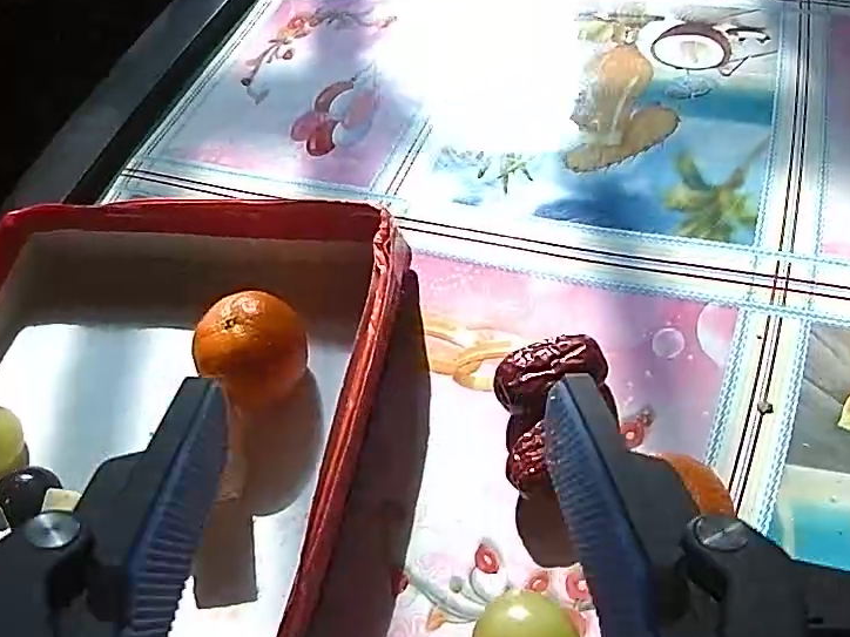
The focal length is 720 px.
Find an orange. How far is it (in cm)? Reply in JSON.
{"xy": [250, 341], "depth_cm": 21.5}
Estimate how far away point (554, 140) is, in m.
0.27
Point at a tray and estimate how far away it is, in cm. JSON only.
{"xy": [74, 310], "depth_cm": 29.5}
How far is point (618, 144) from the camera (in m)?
0.26
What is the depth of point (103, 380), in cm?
26.3
